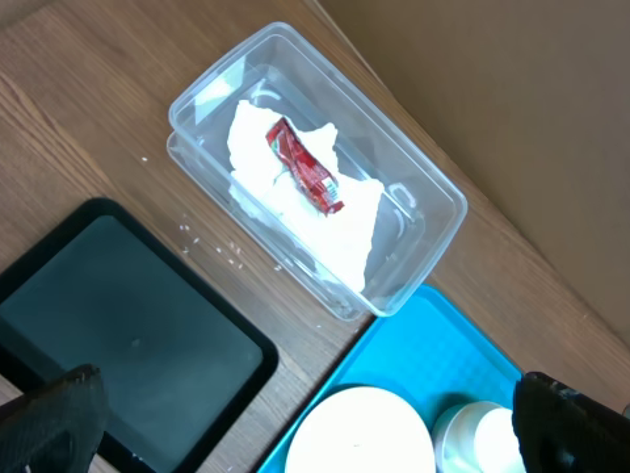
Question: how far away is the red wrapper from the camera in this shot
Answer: About 52.9cm

